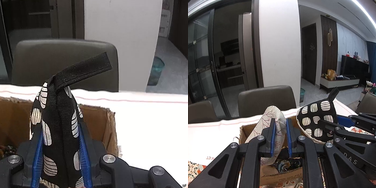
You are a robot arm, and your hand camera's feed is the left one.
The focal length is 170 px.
Question: Work out how far the black patterned mitt at 58,127 is from the camera's viewpoint. (in inches)
Answer: 3.7 inches, roughly.

Question: which one is more distant the cardboard box at 4,114 or the point at 28,155
Answer: The farther one is the cardboard box at 4,114.

Question: What is the depth value of the point at 55,0? (in inches)
Answer: Around 49.3 inches.

Question: Work out whether the point at 135,73 or the point at 104,38 is the more distant one.
Answer: That would be the point at 135,73.

Question: Is the point at 117,18 set back farther from the camera than the point at 99,87?
Answer: Yes.

Question: How far apart, point to point, are the point at 66,153 and the cardboard box at 4,114? (in inches)
Answer: roughly 7.7 inches

